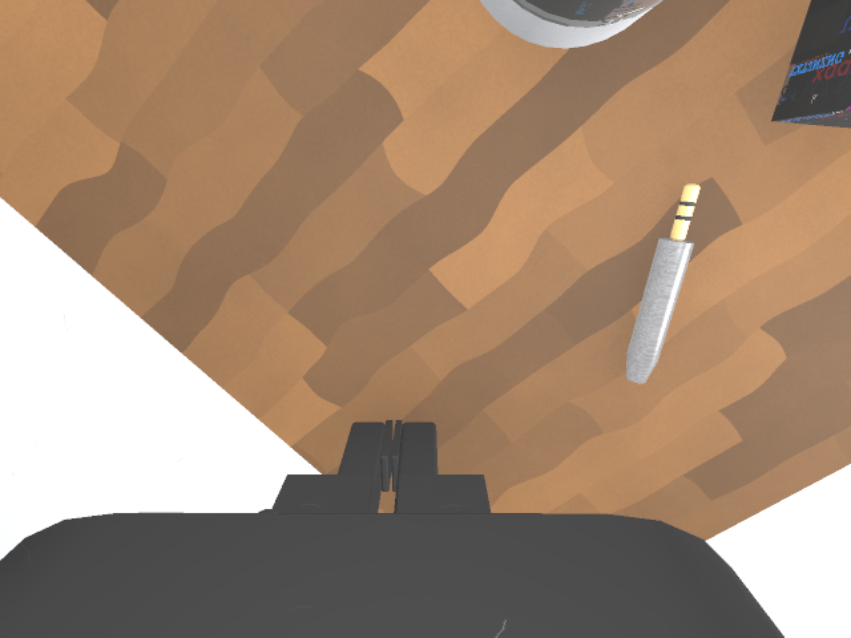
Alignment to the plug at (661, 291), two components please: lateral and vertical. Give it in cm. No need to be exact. right 7 / up 5
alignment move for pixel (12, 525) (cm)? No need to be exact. left 15 / down 5
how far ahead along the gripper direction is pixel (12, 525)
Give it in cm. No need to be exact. 1
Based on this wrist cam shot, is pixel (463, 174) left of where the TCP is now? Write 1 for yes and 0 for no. 0
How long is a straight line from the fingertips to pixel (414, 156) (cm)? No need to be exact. 8
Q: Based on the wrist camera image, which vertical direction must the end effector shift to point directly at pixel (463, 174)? up
